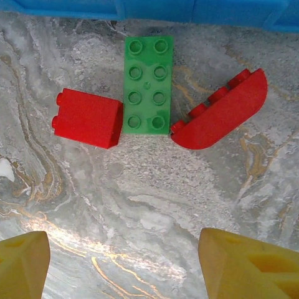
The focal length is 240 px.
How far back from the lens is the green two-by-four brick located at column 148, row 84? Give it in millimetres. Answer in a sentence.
From the lens, the green two-by-four brick located at column 148, row 84 is about 158 millimetres away.

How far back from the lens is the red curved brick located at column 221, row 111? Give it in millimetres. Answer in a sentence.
From the lens, the red curved brick located at column 221, row 111 is about 141 millimetres away.

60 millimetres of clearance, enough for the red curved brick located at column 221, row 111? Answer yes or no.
Yes

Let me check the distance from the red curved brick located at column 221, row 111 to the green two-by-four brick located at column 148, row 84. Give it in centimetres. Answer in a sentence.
Measured point to point, the red curved brick located at column 221, row 111 and the green two-by-four brick located at column 148, row 84 are 4.9 centimetres apart.

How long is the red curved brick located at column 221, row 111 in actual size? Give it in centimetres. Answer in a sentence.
Measured end to end, the red curved brick located at column 221, row 111 is approximately 6.1 centimetres.

